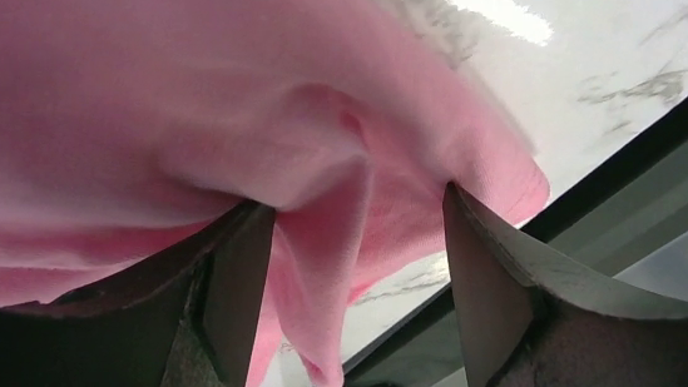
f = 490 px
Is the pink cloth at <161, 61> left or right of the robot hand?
Should be left.
